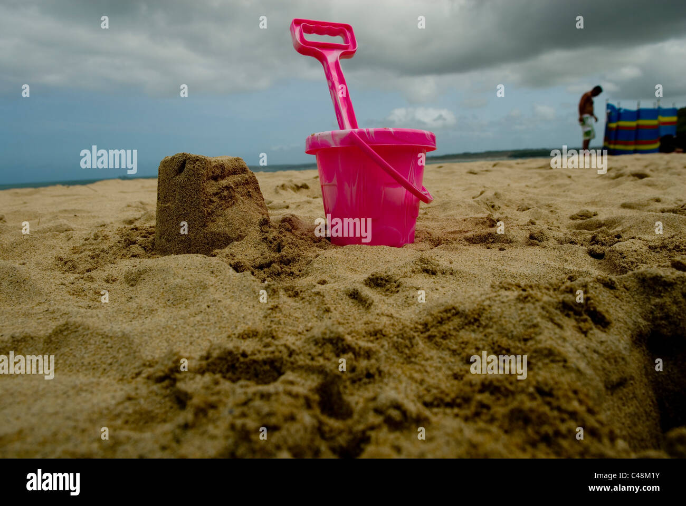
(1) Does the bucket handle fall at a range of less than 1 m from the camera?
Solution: Yes.
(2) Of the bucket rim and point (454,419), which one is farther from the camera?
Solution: The bucket rim.
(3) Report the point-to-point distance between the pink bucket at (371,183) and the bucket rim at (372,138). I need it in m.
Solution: 0.067 m.
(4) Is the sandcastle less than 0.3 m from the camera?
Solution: No.
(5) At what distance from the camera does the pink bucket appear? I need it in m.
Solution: 0.711 m.
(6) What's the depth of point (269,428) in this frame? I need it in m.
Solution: 0.383 m.
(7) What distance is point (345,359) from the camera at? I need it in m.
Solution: 0.442 m.
